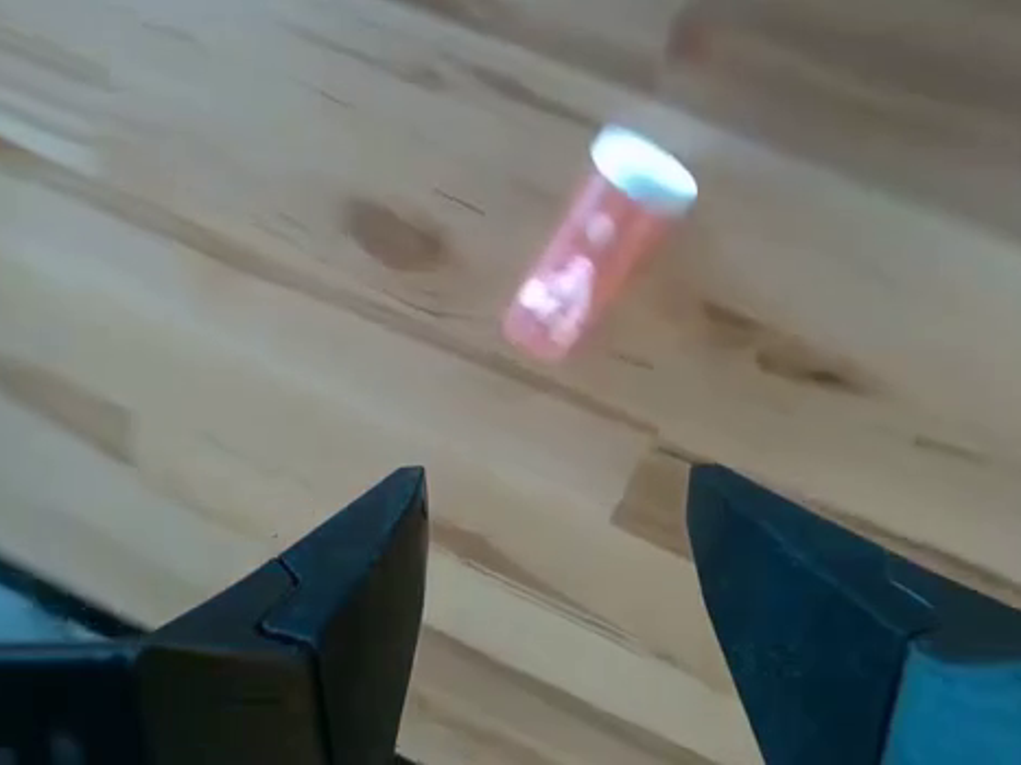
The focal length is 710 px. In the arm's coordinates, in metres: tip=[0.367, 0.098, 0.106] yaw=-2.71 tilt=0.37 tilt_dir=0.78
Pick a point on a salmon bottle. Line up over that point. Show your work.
Salmon bottle: pixel (635, 195)
Going straight down, the gripper lands at: (672, 269)
Gap right in the image ≈ -0.011 m
Gap up in the image ≈ 0.021 m
Image right, in the arm's axes = (cos(yaw), sin(yaw)) = (cos(-2.71), sin(-2.71)) = (-0.908, -0.418)
Image up, in the arm's axes = (-sin(yaw), cos(yaw)) = (0.418, -0.908)
Move = gap right * image right + gap up * image up = -0.011 * (-0.908, -0.418) + 0.021 * (0.418, -0.908) = (0.019, -0.014) m
Target = tip + move = (0.367, 0.098) + (0.019, -0.014) = (0.386, 0.084) m
Length of the move = sqrt(0.019^2 + (-0.014)^2) = 0.024 m
Lined up to begin with (within 0.02 m)? 0.024 >= 0.02, so no
